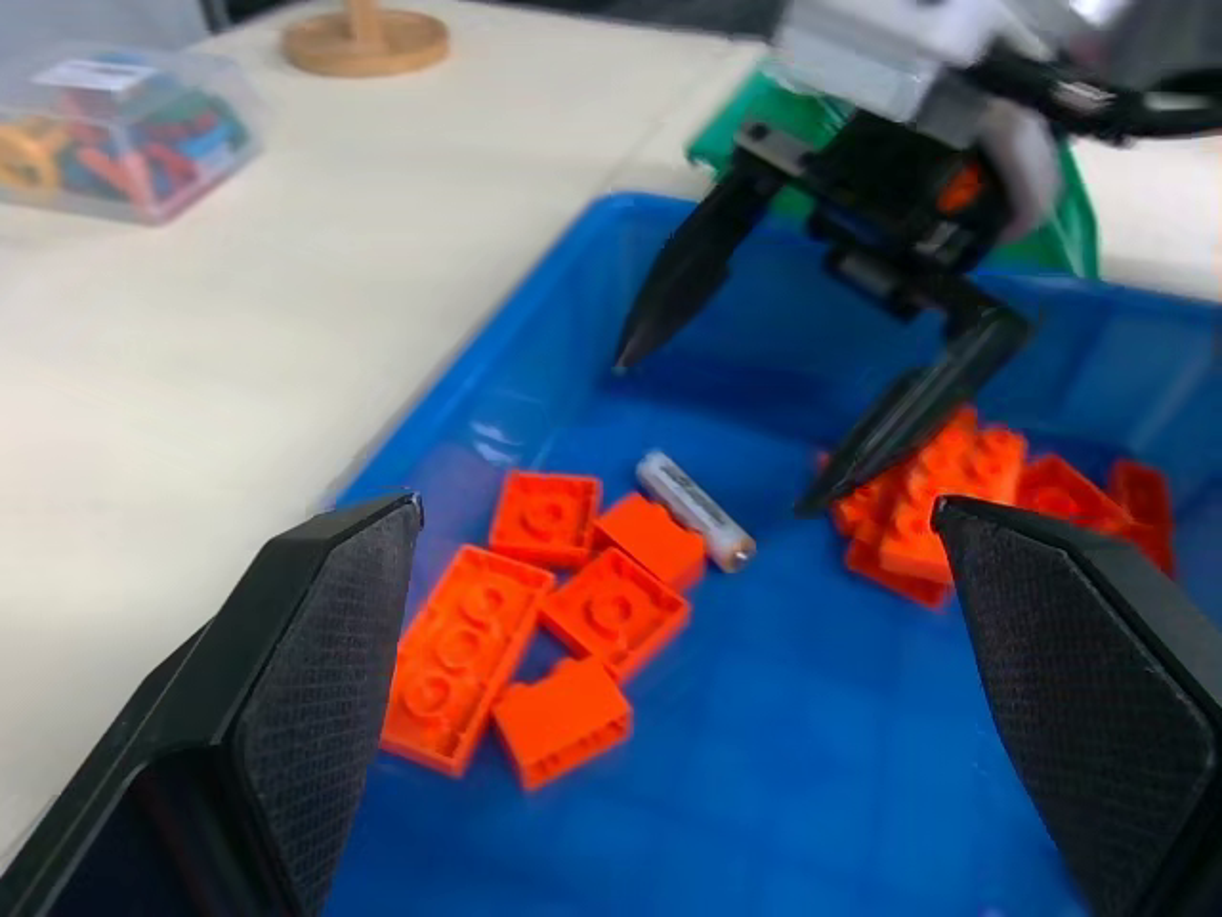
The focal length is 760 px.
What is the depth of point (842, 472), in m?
0.205
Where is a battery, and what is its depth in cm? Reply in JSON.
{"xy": [659, 476], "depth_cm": 25.2}
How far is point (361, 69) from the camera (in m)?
0.566
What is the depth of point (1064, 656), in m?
0.073
